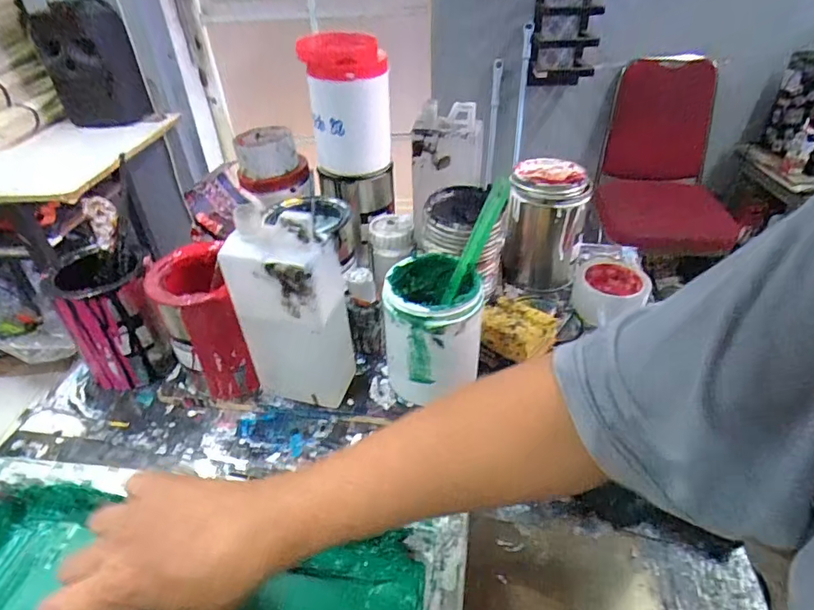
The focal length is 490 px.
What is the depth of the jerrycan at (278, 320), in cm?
49.1
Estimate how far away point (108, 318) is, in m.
0.532
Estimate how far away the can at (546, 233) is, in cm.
71.4
